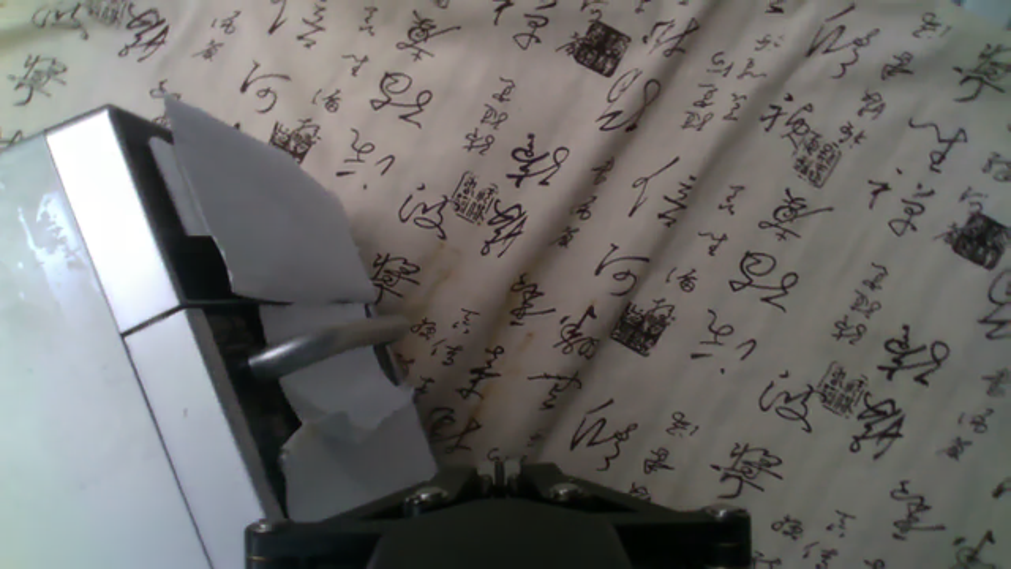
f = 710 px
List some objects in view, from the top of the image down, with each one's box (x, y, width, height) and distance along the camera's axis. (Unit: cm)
1. torn white paper: [164, 98, 210, 205]; 33.2 cm
2. torn white paper: [148, 138, 62, 99]; 26.7 cm
3. torn white paper: [261, 303, 153, 140]; 34.0 cm
4. curved metal rod: [246, 316, 165, 65]; 28.7 cm
5. torn white paper: [281, 406, 155, 116]; 29.2 cm

